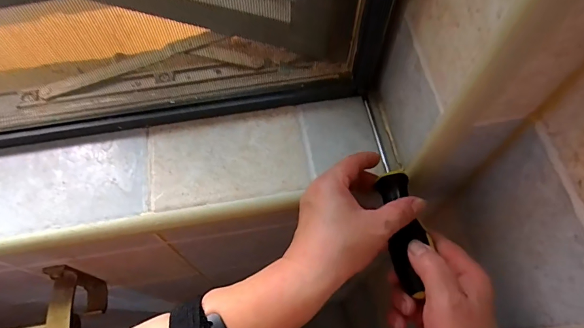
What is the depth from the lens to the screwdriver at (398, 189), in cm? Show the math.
Edge pixels: (362, 96), (425, 298)
Physical span across the line of sight ≈ 18.2 cm
Span in the image = √((425 − 362)² + (298 − 96)²) = 212 px
Focal length ≈ 380 px
Depth = focal length × physical span / span in the image = 380 × 18.2 / 212 = 32.6 cm
